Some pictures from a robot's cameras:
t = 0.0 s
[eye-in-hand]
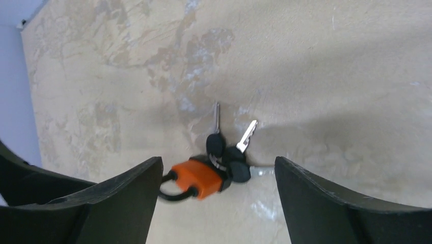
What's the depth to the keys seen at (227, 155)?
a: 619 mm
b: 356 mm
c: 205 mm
c
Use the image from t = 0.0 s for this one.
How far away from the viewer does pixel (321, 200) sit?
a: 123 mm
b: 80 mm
b
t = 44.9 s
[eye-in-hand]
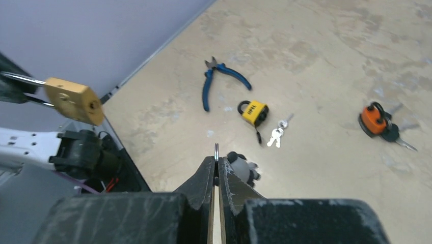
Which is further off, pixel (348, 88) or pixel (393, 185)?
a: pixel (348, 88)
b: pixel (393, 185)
a
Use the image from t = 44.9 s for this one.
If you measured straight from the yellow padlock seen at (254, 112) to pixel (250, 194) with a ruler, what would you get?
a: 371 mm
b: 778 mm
a
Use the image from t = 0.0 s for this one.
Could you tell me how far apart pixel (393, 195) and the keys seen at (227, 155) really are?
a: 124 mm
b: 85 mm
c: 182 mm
a
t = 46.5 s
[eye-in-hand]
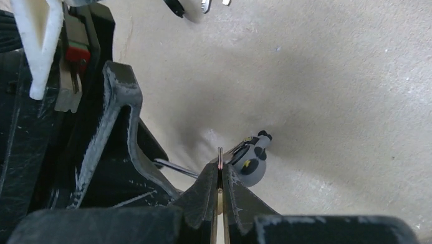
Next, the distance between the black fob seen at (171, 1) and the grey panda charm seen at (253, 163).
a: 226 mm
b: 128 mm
b
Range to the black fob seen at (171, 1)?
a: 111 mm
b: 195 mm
b
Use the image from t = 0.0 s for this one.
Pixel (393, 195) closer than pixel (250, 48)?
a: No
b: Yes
b
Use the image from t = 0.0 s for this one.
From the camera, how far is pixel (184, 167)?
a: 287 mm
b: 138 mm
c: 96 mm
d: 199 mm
d
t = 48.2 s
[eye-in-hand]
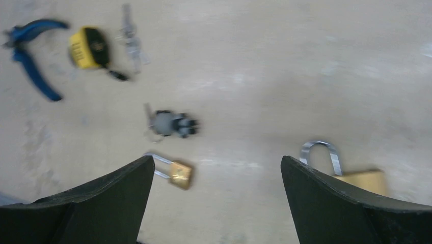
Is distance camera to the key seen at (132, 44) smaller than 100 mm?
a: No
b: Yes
a
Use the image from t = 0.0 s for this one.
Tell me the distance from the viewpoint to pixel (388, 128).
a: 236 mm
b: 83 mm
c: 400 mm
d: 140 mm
d
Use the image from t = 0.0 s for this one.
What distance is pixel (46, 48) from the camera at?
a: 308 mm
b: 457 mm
b
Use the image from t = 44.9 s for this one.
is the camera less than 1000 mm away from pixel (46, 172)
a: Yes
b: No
a
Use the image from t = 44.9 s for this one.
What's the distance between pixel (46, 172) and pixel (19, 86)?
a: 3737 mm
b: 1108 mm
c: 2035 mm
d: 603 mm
d
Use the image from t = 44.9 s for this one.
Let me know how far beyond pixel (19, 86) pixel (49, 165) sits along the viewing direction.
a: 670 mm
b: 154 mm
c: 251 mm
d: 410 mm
c
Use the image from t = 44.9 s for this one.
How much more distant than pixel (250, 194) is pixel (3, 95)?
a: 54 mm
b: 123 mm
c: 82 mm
a
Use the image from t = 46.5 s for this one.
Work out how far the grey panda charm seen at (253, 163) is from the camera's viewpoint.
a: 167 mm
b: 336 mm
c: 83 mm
a
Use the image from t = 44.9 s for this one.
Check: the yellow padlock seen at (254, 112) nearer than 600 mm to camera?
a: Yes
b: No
a
